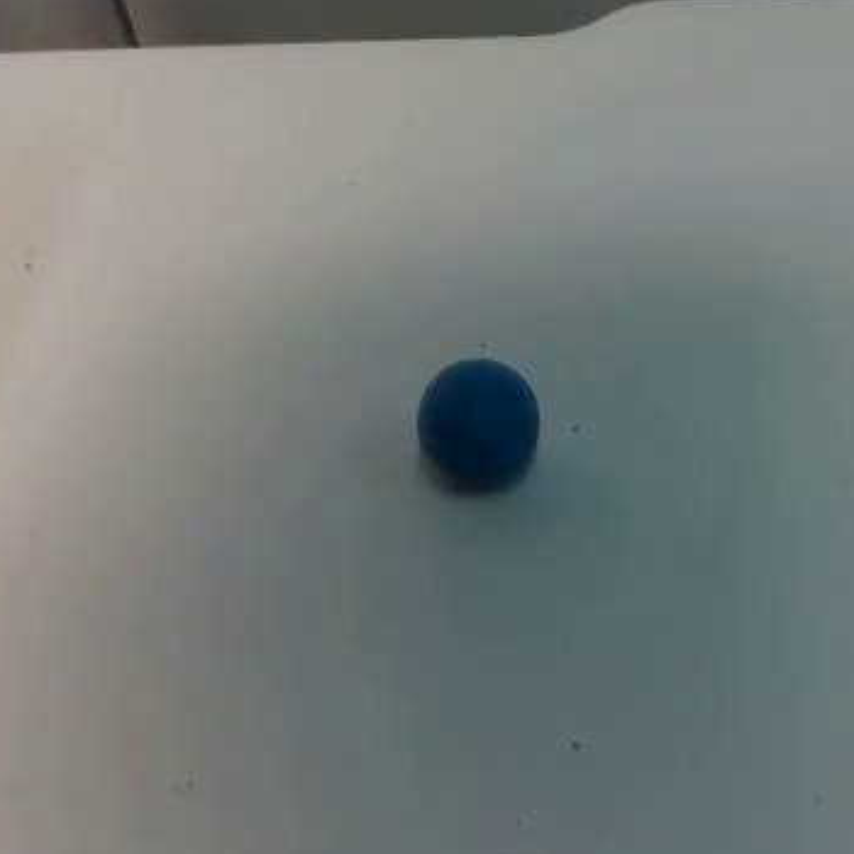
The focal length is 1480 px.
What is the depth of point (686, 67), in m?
0.71
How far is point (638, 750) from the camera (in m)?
0.45
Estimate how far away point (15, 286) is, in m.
0.62
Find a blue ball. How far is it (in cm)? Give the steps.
Location: (479, 420)
Edges: (478, 359), (478, 491)
Size in pixels = 491 − 359 = 132 px
Physical size ≈ 4.6 cm
Depth = focal length × physical size / size in pixels = 1480 × 4.6 / 132 = 51.6 cm
